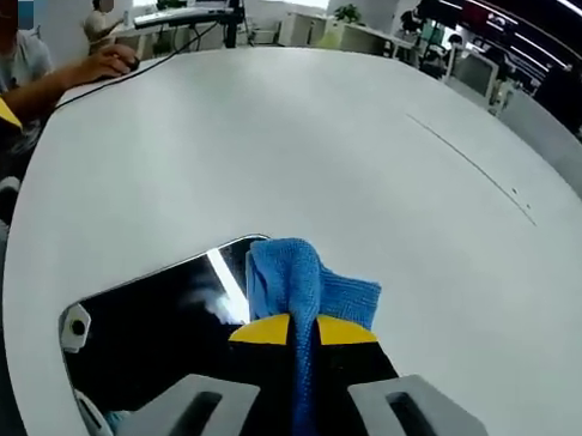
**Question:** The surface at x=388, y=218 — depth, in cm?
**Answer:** ~20.2 cm

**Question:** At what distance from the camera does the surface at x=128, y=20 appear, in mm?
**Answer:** ~1427 mm

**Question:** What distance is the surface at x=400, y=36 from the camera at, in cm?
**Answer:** ~318.7 cm

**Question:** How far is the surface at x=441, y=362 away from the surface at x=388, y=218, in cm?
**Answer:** ~12.4 cm

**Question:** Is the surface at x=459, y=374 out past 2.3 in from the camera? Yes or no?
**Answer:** yes

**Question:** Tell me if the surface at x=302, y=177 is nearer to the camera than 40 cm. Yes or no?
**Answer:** yes

